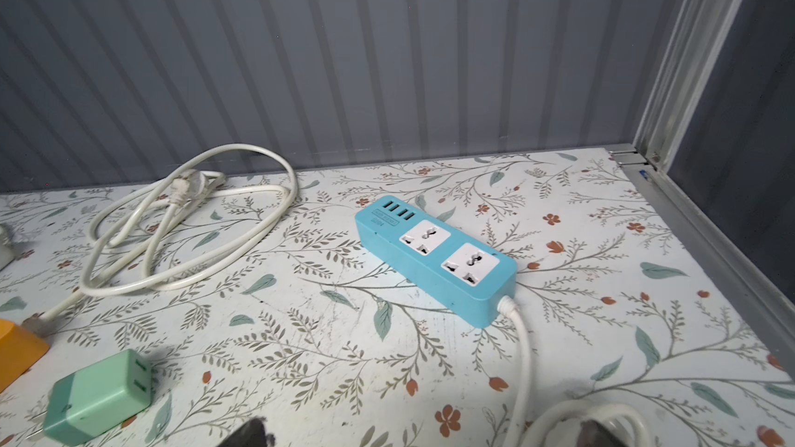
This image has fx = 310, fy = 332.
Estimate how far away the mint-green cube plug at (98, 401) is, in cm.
20.4
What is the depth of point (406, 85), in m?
0.418
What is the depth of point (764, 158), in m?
0.293
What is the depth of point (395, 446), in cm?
18.9
